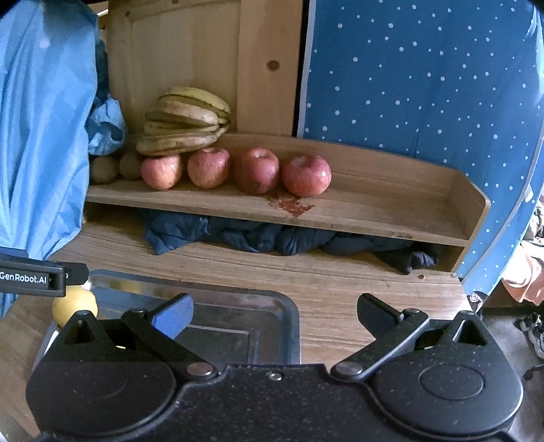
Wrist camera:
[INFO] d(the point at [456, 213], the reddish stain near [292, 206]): 273 millimeters
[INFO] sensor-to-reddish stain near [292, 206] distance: 341 millimeters
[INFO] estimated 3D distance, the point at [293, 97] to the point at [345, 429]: 381 millimeters
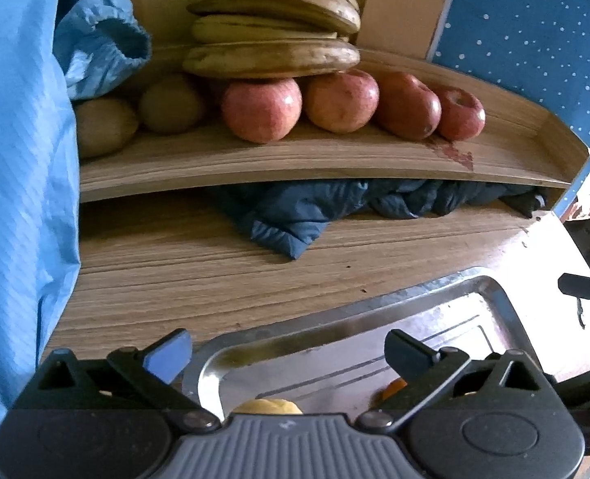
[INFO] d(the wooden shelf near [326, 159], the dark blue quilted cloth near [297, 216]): 52 millimeters
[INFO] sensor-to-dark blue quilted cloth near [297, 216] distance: 246 millimeters
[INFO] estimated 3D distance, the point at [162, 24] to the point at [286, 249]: 228 millimeters
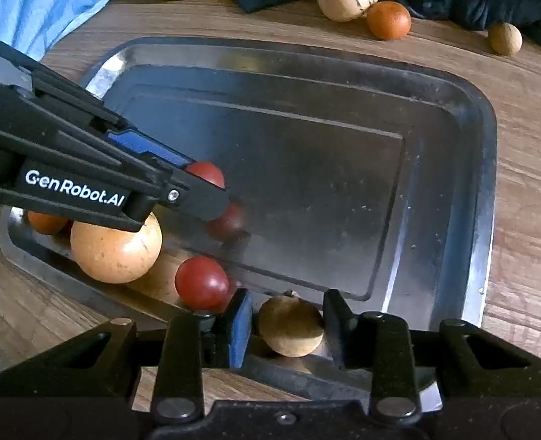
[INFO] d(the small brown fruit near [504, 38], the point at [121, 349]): 290 millimeters
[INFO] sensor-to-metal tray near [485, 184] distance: 173 millimeters
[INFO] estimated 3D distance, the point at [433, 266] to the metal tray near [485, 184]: 53 millimeters
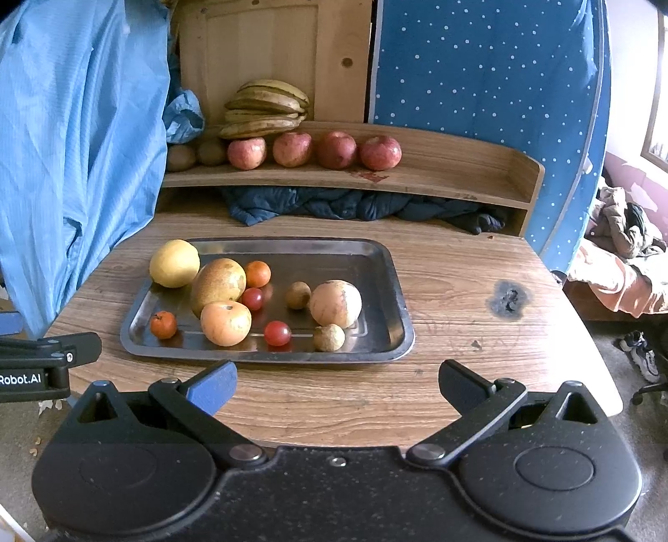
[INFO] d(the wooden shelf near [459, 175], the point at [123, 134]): 568 millimeters
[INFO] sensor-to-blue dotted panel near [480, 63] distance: 384 millimeters
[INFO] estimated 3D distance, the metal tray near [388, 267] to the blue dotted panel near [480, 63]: 397 millimeters
